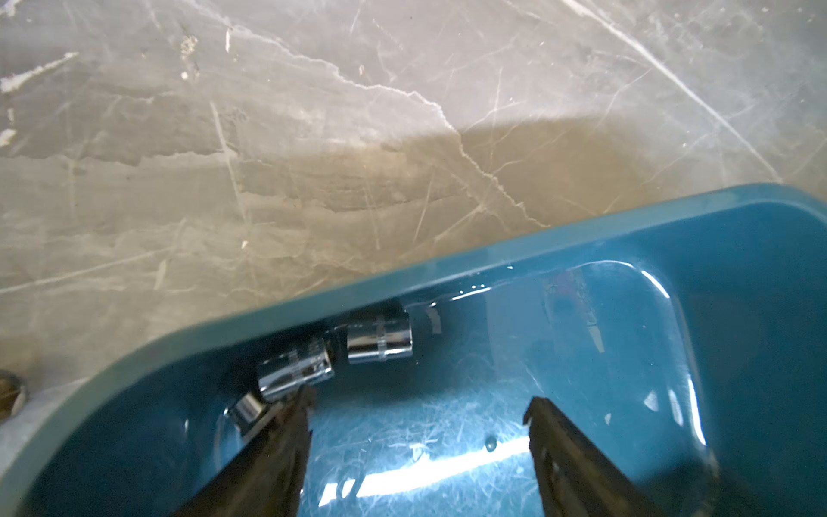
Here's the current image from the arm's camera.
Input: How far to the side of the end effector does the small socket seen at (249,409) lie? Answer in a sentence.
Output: To be in line with the small socket seen at (249,409), the fingertips should slide 2.3 inches left.
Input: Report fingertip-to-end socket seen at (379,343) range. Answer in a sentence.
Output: Measured at the fingertips, my distance to the end socket seen at (379,343) is 1.1 inches.
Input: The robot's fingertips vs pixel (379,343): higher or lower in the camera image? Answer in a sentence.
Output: The robot's fingertips are lower in the camera image.
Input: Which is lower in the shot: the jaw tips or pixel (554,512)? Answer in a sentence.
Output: In the shot, pixel (554,512) appears lower than the jaw tips.
